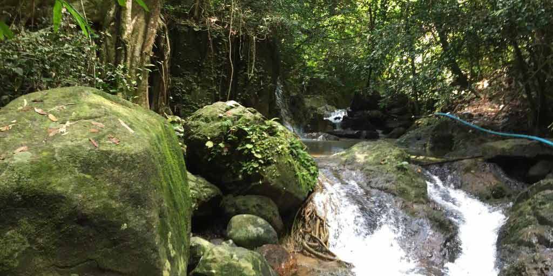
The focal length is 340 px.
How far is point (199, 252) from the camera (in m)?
3.21
